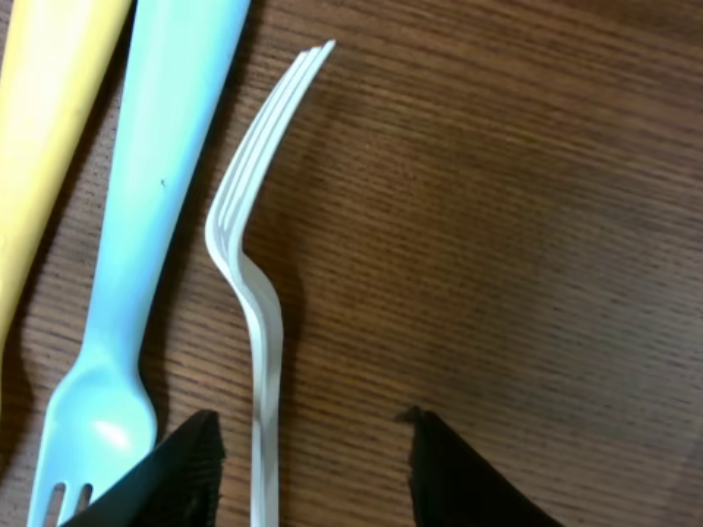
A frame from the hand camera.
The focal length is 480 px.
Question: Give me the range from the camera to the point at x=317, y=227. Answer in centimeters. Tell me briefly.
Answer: Depth: 11.1 cm.

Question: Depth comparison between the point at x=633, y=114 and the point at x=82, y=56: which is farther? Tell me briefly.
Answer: The more distant is the point at x=633, y=114.

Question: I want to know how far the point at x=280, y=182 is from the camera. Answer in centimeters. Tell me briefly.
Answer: 10.8 cm, roughly.

